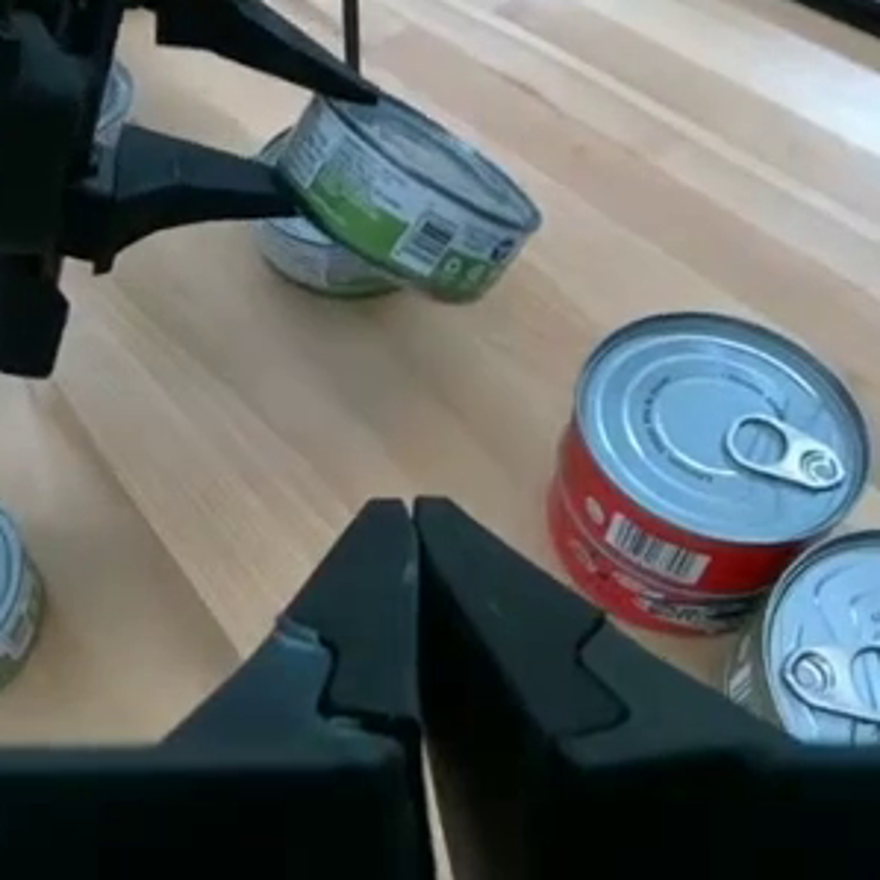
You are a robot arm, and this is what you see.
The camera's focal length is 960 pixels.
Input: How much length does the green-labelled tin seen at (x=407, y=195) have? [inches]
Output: about 3.1 inches
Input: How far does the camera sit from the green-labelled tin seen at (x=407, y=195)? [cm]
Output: about 28.7 centimetres
